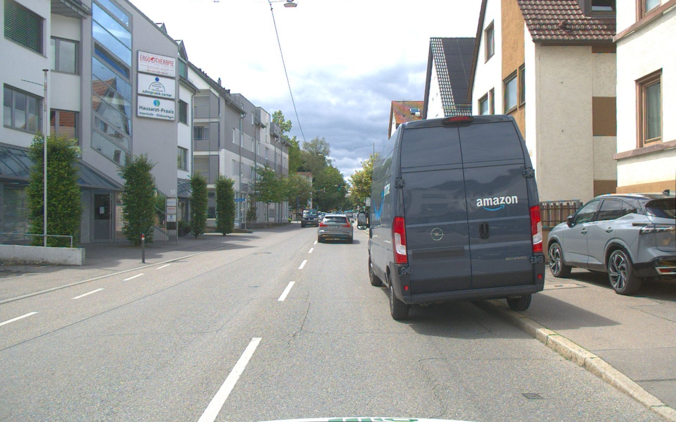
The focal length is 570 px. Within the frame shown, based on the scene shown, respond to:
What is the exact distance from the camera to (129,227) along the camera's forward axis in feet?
82.7

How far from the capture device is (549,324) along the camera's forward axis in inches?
290

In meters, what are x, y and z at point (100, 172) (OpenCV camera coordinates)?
(-11.68, -1.61, 27.28)

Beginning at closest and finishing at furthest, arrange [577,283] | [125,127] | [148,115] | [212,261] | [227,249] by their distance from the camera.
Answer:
[577,283]
[212,261]
[227,249]
[148,115]
[125,127]

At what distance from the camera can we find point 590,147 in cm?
2036

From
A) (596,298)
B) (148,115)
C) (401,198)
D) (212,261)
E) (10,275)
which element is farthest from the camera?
(148,115)

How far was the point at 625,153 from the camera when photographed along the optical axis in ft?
46.3

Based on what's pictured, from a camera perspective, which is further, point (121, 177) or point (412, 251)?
point (121, 177)

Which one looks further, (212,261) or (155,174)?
(155,174)

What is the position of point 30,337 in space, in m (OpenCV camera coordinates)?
(-4.15, 1.64, 7.55)

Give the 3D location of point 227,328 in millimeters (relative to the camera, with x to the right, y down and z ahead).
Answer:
(-1576, 1568, 7751)

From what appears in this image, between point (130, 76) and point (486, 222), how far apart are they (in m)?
25.2

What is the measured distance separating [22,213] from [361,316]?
19331 millimetres

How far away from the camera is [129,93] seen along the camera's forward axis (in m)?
32.7

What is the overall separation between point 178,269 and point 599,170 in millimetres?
14811

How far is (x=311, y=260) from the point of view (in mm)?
19618

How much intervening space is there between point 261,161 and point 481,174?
59911 millimetres

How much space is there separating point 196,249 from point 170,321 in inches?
716

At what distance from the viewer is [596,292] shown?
31.6 ft

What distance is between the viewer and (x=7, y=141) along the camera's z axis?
21576 millimetres

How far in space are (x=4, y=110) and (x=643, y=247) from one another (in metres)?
21.9

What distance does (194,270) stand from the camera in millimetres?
16357

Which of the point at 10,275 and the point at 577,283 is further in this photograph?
the point at 10,275
